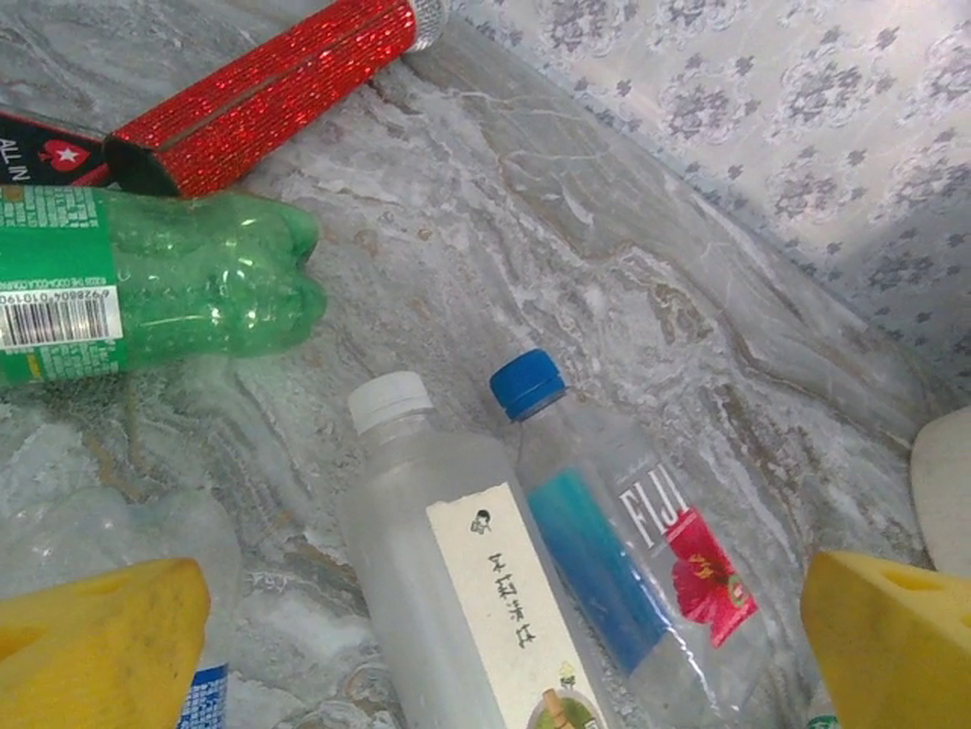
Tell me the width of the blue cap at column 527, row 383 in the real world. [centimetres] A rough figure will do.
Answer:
roughly 3 centimetres
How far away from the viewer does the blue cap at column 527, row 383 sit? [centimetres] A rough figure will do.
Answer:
I'd say 25 centimetres.
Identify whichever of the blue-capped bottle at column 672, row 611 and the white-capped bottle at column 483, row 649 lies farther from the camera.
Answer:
Looks like the blue-capped bottle.
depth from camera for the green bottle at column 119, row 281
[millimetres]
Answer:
The depth is 177 millimetres.
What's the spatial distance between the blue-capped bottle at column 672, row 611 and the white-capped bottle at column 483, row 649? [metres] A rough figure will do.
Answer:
I get 0.09 metres.
